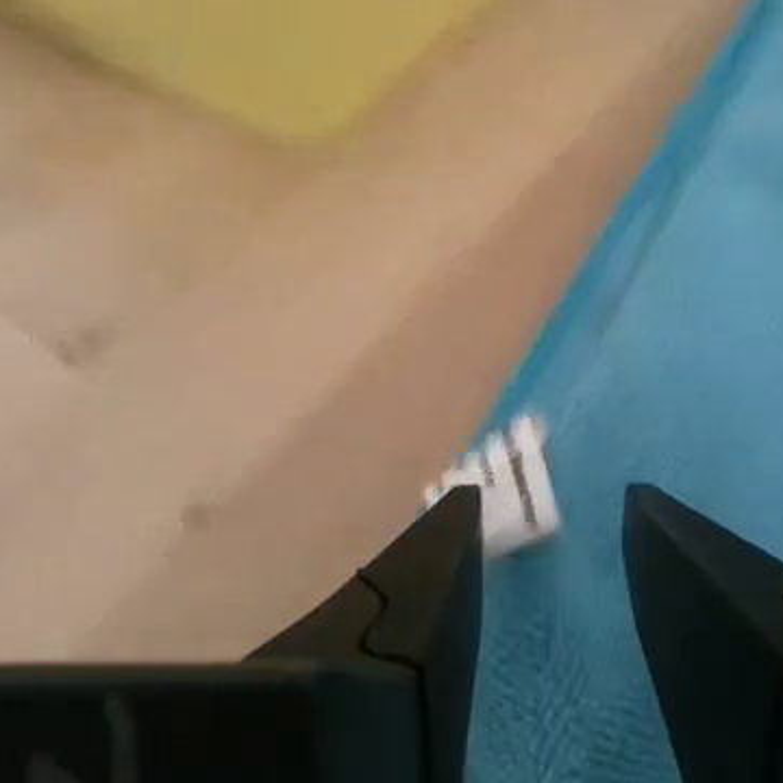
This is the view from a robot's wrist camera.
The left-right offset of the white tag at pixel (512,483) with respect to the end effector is 0.6 centimetres left.
